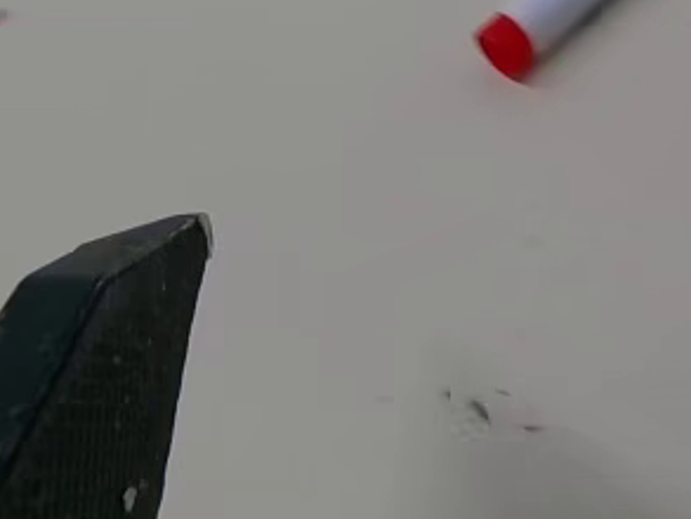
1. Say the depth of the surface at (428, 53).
About 21.8 cm
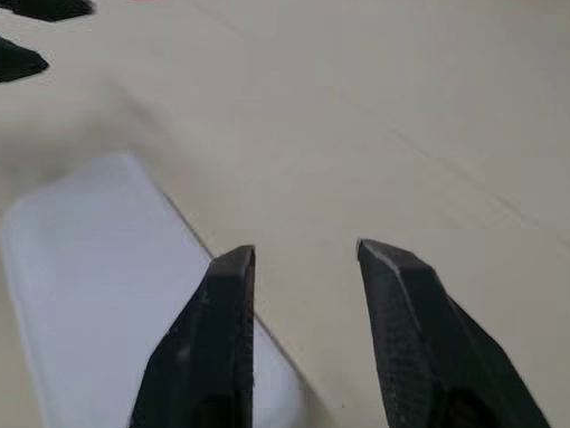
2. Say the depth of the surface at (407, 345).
About 7.0 cm
